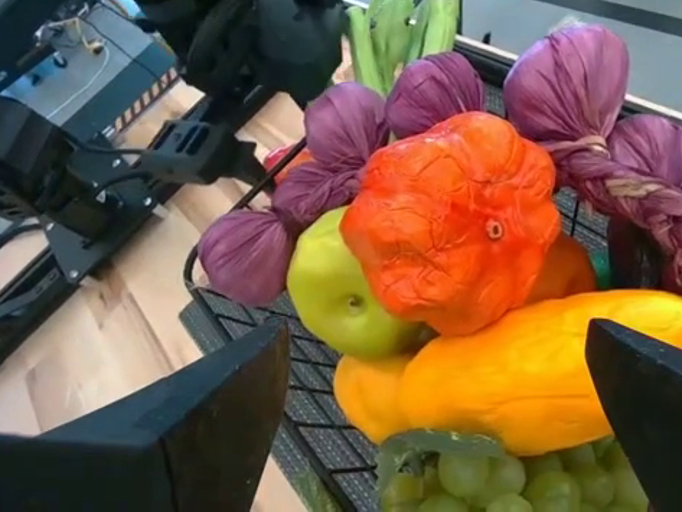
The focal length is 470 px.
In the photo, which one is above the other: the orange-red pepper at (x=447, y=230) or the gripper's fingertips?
The orange-red pepper at (x=447, y=230)
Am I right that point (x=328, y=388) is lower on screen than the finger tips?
Yes
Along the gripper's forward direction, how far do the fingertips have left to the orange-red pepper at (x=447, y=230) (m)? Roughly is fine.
Roughly 0.05 m
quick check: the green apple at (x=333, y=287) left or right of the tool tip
Left
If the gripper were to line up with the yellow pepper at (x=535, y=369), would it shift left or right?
Right
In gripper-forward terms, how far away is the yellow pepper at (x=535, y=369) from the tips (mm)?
Roughly 42 mm
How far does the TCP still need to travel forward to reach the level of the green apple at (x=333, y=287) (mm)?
Roughly 88 mm
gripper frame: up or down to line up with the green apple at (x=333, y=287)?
Down
